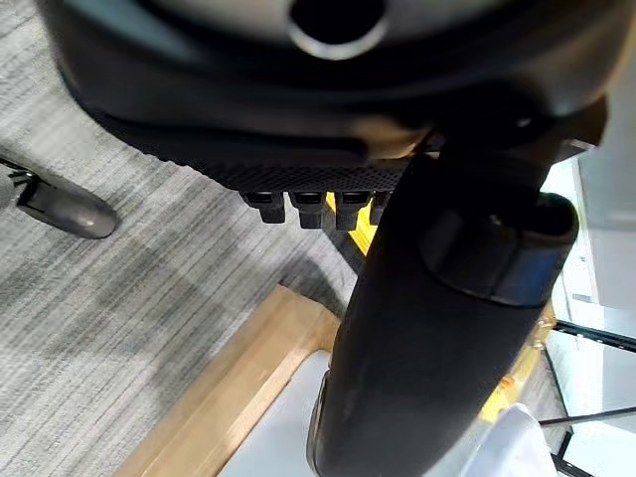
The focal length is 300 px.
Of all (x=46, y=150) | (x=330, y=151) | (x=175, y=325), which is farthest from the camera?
(x=175, y=325)

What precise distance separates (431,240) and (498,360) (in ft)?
0.111

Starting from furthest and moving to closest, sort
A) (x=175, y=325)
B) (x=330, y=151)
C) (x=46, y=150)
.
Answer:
(x=175, y=325), (x=46, y=150), (x=330, y=151)

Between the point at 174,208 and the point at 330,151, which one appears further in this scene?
the point at 174,208

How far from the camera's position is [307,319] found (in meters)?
0.506

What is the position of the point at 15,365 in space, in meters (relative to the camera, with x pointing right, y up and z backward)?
(-0.461, -0.160, -0.440)

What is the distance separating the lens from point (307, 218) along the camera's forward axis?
200 millimetres

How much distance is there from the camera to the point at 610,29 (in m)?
0.036

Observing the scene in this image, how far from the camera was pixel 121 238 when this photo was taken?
1.587 ft

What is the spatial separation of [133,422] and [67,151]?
0.451 m

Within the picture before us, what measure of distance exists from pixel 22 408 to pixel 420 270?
659 mm

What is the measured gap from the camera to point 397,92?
0.048 meters

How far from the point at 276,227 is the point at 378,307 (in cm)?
56.4

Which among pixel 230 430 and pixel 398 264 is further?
pixel 230 430

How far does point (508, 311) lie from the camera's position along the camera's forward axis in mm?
63

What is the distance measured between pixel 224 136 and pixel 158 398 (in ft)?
2.061

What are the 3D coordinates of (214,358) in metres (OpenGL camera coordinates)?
(-0.220, -0.195, -0.578)

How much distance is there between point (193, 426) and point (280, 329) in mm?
197

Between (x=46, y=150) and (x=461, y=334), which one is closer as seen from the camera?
(x=461, y=334)

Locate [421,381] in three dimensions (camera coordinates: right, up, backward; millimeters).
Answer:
(22, -30, -72)

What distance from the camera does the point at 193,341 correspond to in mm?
565

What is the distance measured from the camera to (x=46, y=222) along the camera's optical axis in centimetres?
42.5

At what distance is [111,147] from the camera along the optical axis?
0.452m
